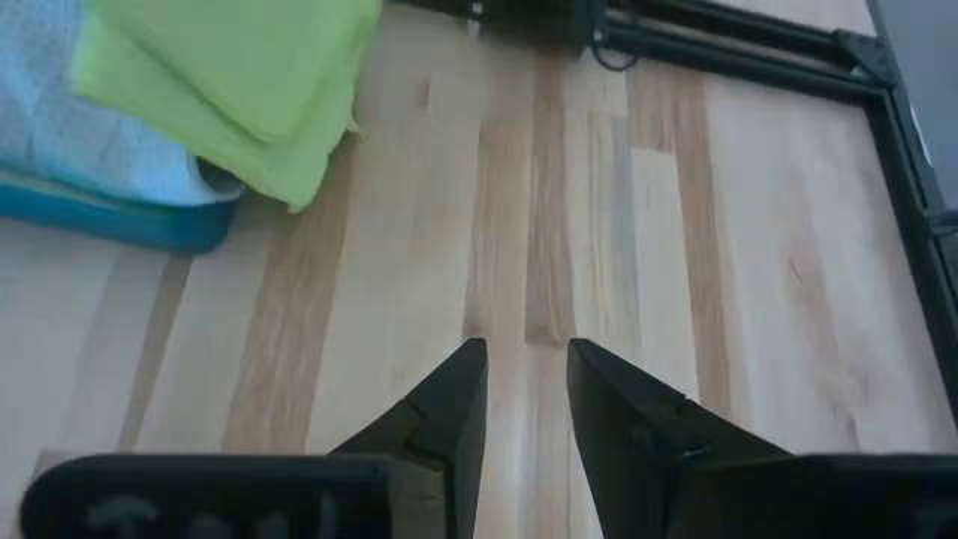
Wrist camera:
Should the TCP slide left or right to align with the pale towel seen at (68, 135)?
left
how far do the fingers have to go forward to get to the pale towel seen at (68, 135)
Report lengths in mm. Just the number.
166
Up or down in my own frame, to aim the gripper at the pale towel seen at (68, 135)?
up
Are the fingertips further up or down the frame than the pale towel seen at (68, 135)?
down
